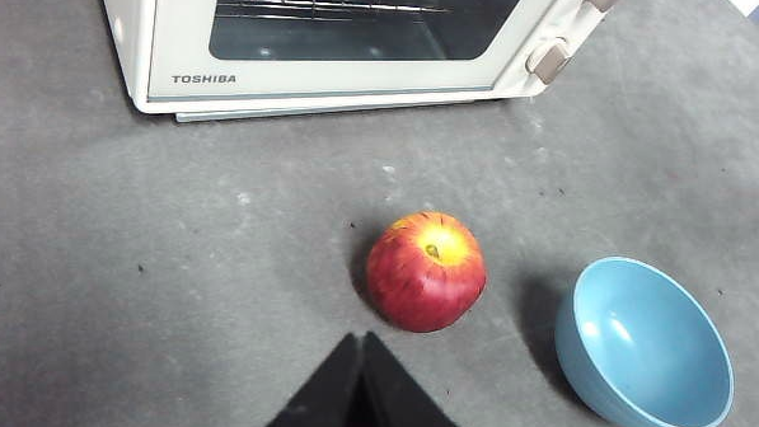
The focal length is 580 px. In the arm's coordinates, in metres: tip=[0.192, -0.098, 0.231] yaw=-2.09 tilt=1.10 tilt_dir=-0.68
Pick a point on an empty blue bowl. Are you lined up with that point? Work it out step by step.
Empty blue bowl: pixel (643, 343)
Going straight down, the gripper lands: below the picture
Gap right in the picture ≈ 0.281 m
Gap up in the picture ≈ 0.148 m
Picture right, in the arm's axes = (cos(yaw), sin(yaw)) = (cos(-2.09), sin(-2.09)) = (-0.496, -0.868)
Picture up, in the arm's axes = (-sin(yaw), cos(yaw)) = (0.868, -0.496)
Move = gap right × picture right + gap up × picture up = 0.281 × (-0.496, -0.868) + 0.148 × (0.868, -0.496) = (-0.011, -0.317) m
New position = tip + move = (0.192, -0.098) + (-0.011, -0.317) = (0.181, -0.415) m
Length of the move = √((-0.011)² + (-0.317)²) = 0.317 m
Lined up (within 0.02 m)? 0.317 ≥ 0.02, so no
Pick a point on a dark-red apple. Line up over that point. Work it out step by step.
Dark-red apple: pixel (427, 270)
Going straight down, the gripper lands: below the picture
Gap right in the picture ≈ 0.087 m
Gap up in the picture ≈ 0.137 m
Picture right, in the arm's axes = (cos(yaw), sin(yaw)) = (cos(-2.09), sin(-2.09)) = (-0.496, -0.868)
Picture up, in the arm's axes = (-sin(yaw), cos(yaw)) = (0.868, -0.496)
Move = gap right × picture right + gap up × picture up = 0.087 × (-0.496, -0.868) + 0.137 × (0.868, -0.496) = (0.076, -0.143) m
New position = tip + move = (0.192, -0.098) + (0.076, -0.143) = (0.268, -0.241) m
Length of the move = √(0.076² + (-0.143)²) = 0.162 m
Already lined up (within 0.02 m)? 0.162 ≥ 0.02, so no
